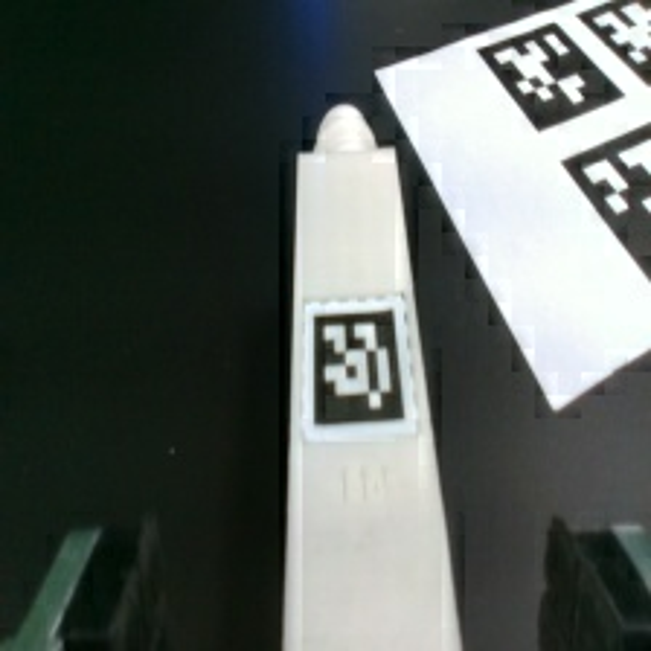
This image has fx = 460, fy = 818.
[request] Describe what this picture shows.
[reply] A long white part with a rounded tip and a black-and-white square marker on it lies on a dark surface. A white sheet printed with similar markers is partly visible beside it. Blurry dark and green gripper fingers show at the two lower corners.
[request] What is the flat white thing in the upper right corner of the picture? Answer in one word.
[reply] Paper
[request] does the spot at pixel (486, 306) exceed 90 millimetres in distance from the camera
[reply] Yep
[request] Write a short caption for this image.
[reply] White tagged part between gripper fingers
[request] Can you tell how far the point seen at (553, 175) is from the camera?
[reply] 186 millimetres
